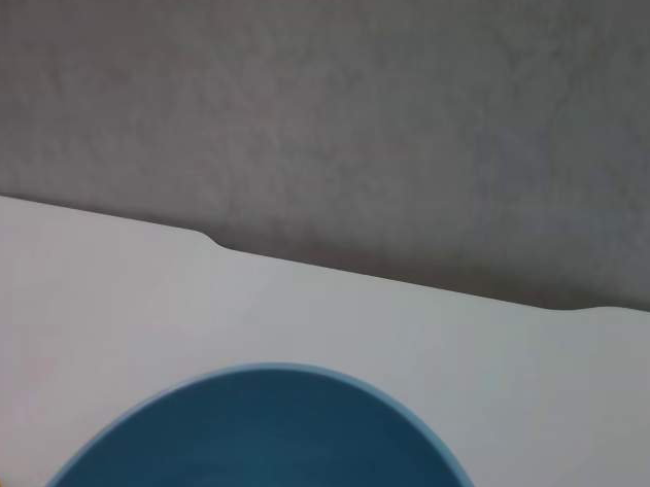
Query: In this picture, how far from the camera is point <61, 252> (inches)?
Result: 25.3 inches.
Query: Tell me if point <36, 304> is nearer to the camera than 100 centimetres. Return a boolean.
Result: True
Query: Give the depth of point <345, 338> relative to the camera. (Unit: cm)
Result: 50.0 centimetres.
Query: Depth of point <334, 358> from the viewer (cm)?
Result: 47.7 centimetres.
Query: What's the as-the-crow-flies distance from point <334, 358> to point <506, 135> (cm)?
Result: 22.6 centimetres.
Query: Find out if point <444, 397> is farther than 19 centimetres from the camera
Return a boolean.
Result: True
